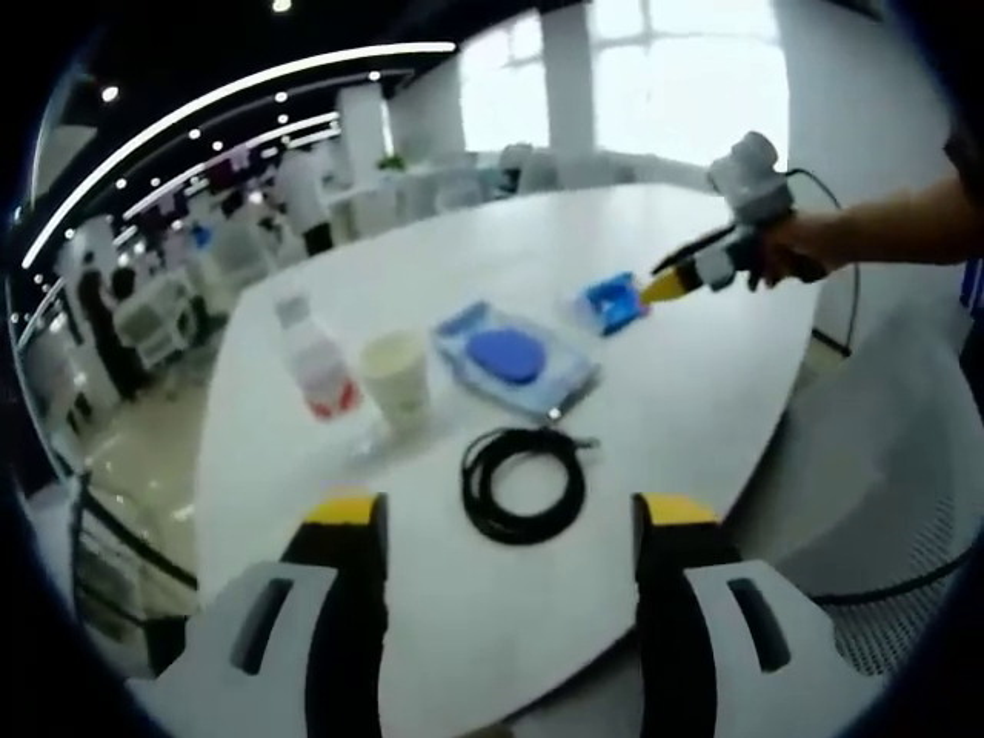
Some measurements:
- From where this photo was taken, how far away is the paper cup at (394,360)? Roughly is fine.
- 11 in
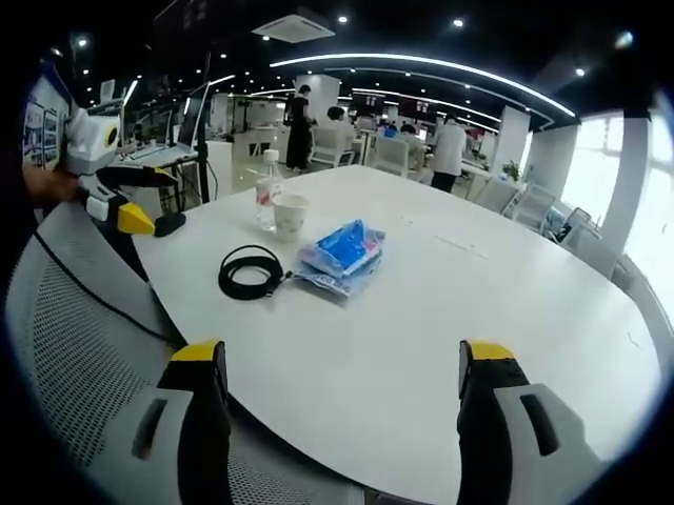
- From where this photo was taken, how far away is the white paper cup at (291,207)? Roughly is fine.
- 16 in
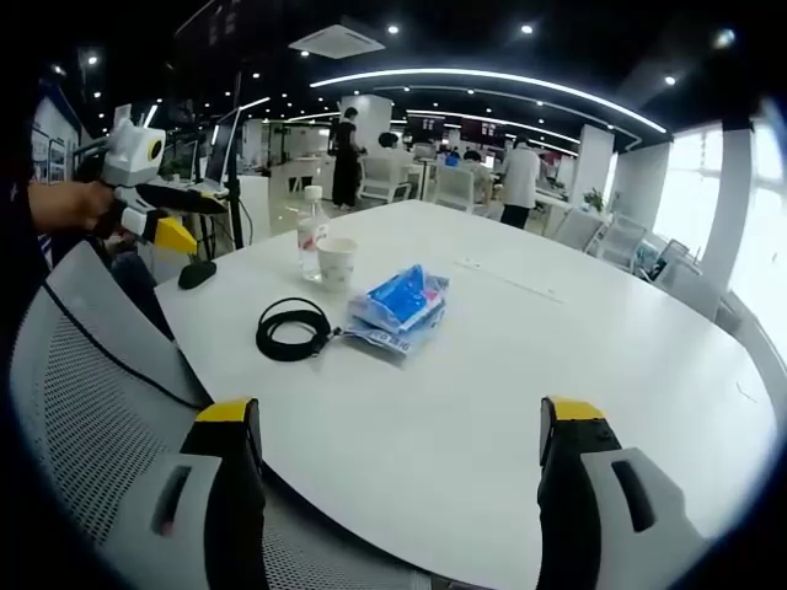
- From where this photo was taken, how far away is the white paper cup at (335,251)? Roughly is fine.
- 18 in
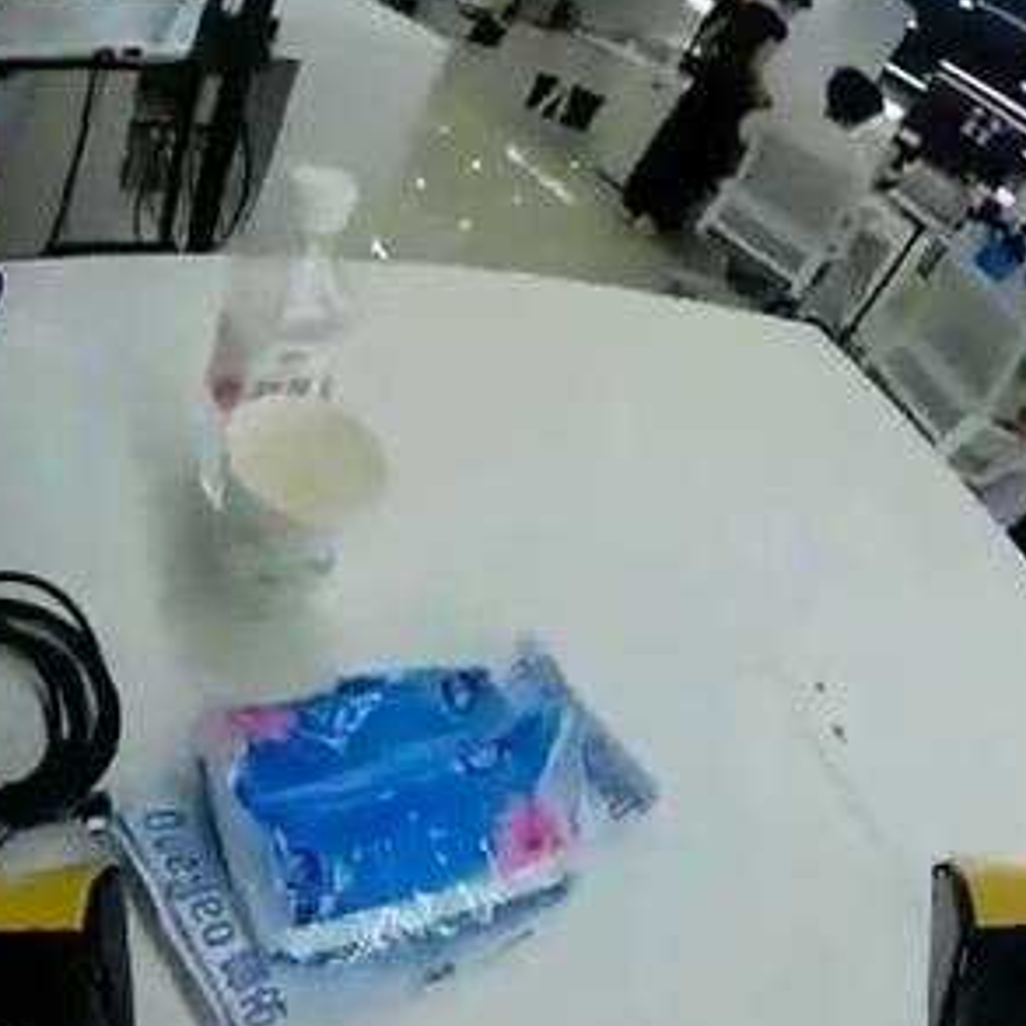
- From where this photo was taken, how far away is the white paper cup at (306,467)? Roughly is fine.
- 12 in
